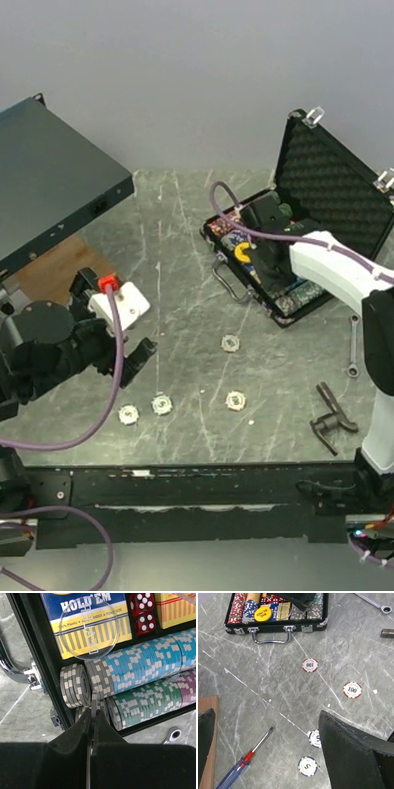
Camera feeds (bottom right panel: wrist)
How far laterally do the gripper fingers have to travel to be aligned with the yellow disc at pixel [262, 613]? Round it. 3 centimetres left.
Along the direction of approach, how far does the yellow disc at pixel [262, 613] lie ahead of the tips? Round it. Approx. 41 centimetres.
distance gripper fingertips→the red-blue screwdriver at pixel [246, 760]? Round it. Approx. 29 centimetres.
